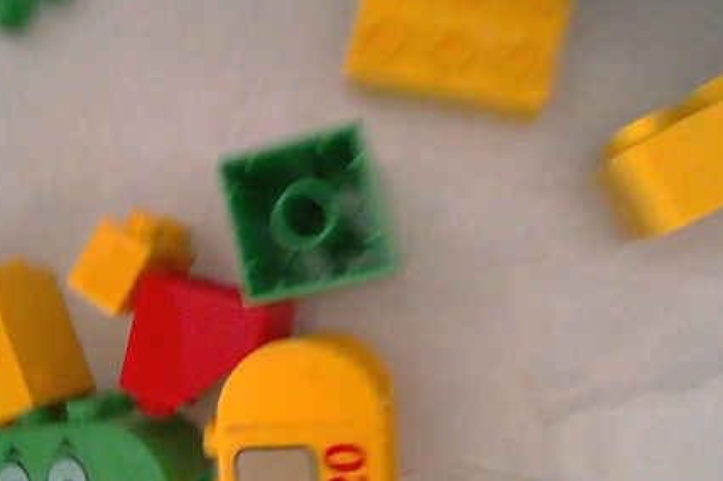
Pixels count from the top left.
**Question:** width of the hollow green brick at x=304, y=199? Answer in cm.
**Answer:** 3.1

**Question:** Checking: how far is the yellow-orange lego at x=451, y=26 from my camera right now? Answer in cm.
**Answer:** 15.3

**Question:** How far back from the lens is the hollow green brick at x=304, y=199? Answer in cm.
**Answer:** 14.2

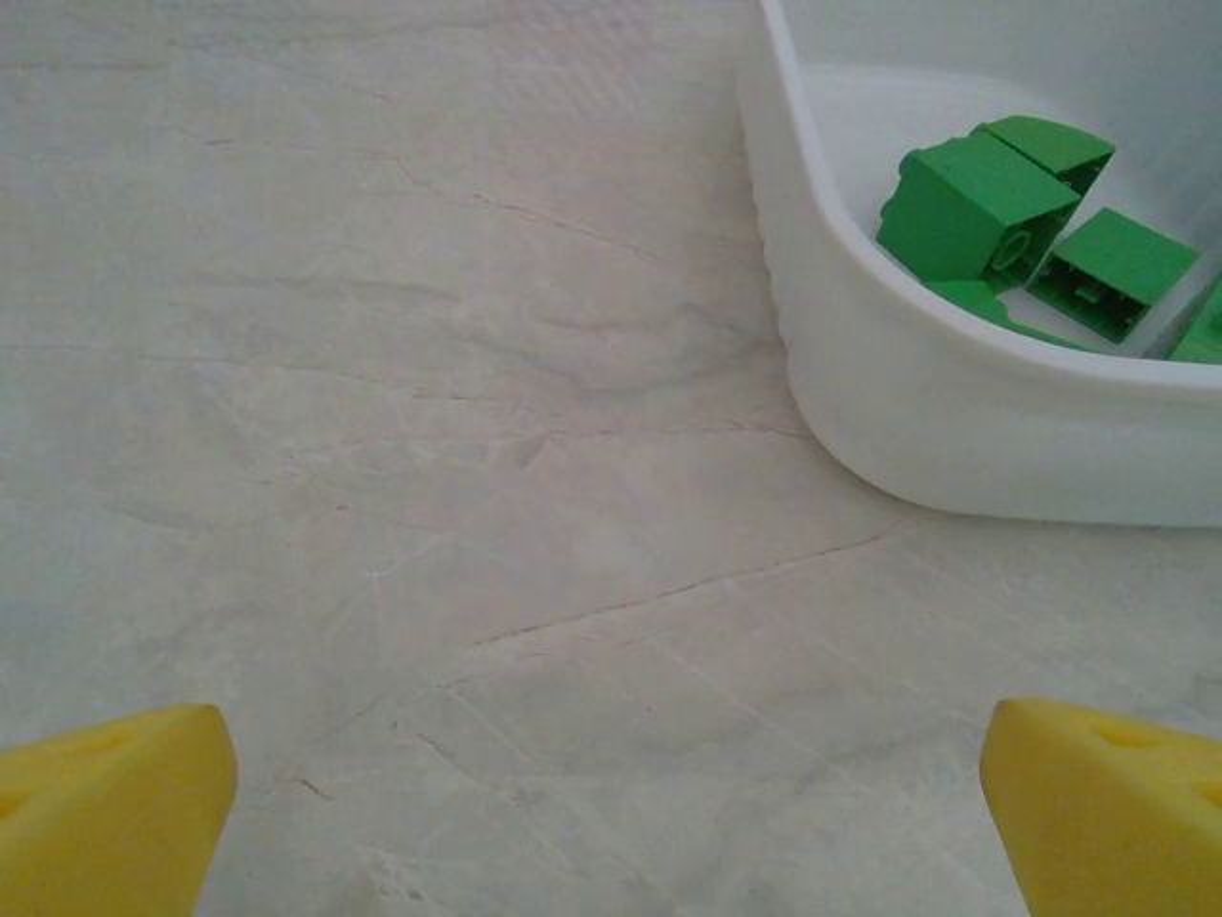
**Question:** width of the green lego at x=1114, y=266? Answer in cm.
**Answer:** 3.1

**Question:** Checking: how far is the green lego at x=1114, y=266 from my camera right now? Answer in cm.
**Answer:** 22.0

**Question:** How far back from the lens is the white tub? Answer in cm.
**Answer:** 14.4

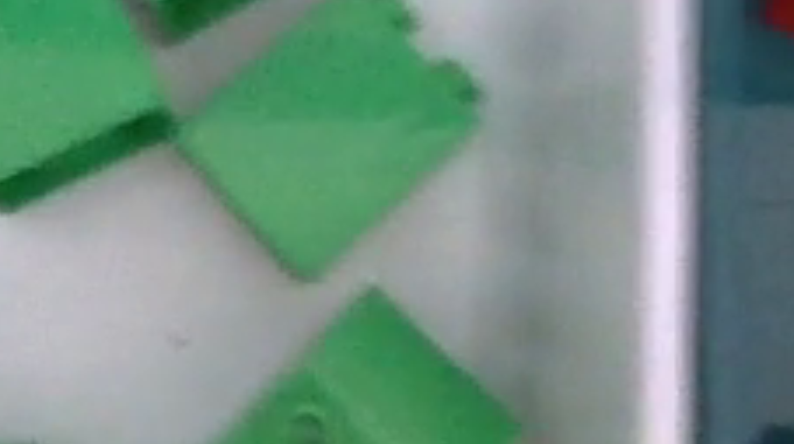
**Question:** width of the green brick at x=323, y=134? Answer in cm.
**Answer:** 3.8

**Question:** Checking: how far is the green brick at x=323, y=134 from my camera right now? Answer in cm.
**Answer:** 21.5

